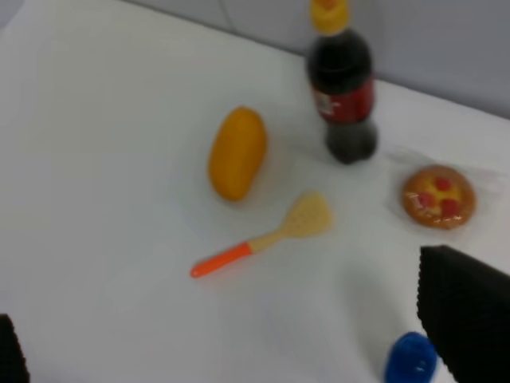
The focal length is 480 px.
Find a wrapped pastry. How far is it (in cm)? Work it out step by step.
Location: (437, 196)
Edges: (433, 228), (443, 166)
Apparent span = √((443 − 433)² + (228 − 166)²) = 63 px
Physical span ≈ 7.0 cm
Distance = focal length × physical span / apparent span = 480 × 7.0 / 63 = 53.3 cm
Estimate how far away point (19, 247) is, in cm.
64.7
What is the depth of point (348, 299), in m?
0.502
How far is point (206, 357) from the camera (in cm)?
52.5
